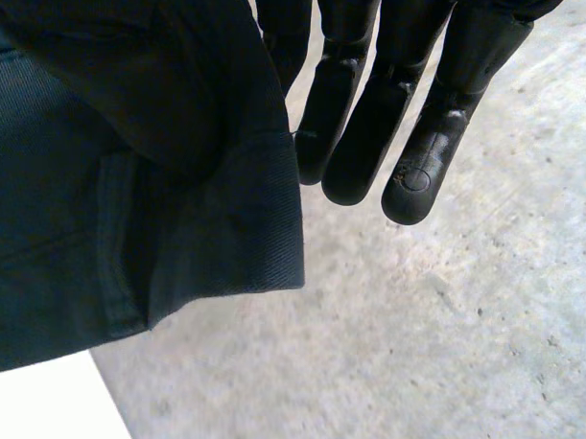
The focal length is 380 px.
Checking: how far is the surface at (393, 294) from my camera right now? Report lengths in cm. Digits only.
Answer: 61.8
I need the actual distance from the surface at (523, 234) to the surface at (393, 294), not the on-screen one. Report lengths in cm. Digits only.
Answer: 22.9
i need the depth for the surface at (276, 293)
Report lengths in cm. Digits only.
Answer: 64.8
